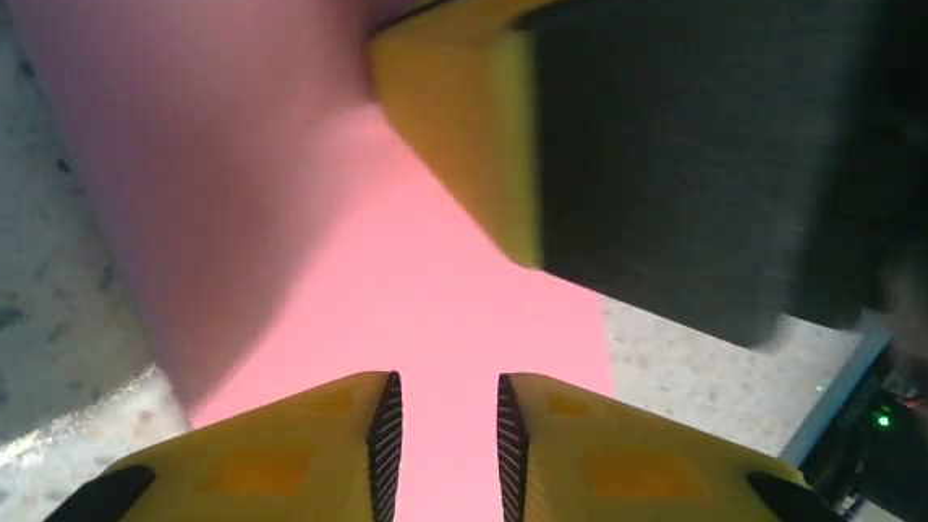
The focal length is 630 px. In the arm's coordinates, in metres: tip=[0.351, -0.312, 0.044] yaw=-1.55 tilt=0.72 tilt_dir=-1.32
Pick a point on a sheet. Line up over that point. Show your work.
Sheet: pixel (408, 269)
Going straight down, the gripper lands at: (340, 317)
Gap right in the image ~ 0.016 m
Gap up in the image ~ 0.005 m
Image right, in the arm's axes = (cos(yaw), sin(yaw)) = (cos(-1.55), sin(-1.55)) = (0.021, -1.000)
Image up, in the arm's axes = (-sin(yaw), cos(yaw)) = (1.000, 0.021)
Move = gap right * image right + gap up * image up = 0.016 * (0.021, -1.000) + 0.005 * (1.000, 0.021) = (0.005, -0.016) m
New position = tip + move = (0.351, -0.312) + (0.005, -0.016) = (0.356, -0.328) m
Length of the move = sqrt(0.005**2 + (-0.016)**2) = 0.017 m
Already lined up (within 0.02 m)? 0.017 < 0.02, so yes
